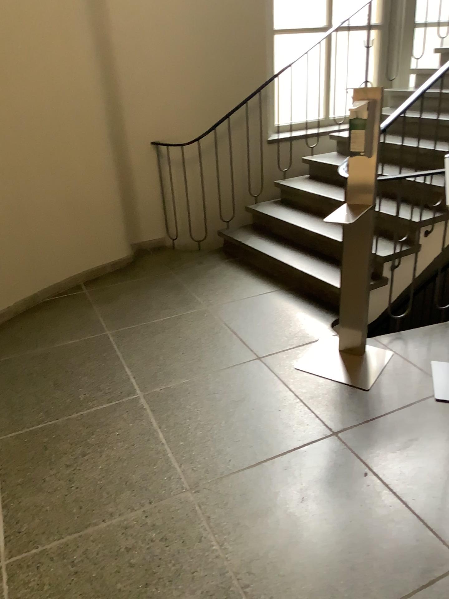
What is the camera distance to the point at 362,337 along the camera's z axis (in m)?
2.75

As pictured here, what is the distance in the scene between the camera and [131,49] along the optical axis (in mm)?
3834

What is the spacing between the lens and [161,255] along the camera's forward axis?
14.3ft

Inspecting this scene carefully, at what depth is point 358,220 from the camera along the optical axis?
2371mm

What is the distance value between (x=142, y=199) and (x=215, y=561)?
3229 millimetres

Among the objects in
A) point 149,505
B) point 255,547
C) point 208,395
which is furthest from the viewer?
point 208,395

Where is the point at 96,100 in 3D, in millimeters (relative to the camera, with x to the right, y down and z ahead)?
(-932, -1403, 3617)

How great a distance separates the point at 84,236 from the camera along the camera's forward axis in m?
3.81

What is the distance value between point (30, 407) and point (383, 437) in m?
1.67

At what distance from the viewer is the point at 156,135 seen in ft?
13.7

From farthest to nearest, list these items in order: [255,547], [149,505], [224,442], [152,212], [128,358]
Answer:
[152,212], [128,358], [224,442], [149,505], [255,547]

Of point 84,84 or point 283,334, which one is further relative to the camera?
point 84,84

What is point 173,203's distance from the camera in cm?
445

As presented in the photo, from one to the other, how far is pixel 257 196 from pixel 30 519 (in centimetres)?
359

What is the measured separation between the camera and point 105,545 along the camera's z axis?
5.58ft

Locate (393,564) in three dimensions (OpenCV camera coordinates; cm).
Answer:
(54, 87, 159)

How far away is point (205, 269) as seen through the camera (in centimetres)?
400

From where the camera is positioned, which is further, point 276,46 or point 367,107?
point 276,46

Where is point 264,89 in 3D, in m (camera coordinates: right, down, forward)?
(0.37, -1.87, 4.54)

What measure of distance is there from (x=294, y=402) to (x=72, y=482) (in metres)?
1.05

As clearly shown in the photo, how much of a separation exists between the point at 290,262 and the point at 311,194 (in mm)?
907

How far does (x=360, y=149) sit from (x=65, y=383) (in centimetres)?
188

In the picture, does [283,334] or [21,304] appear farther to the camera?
[21,304]
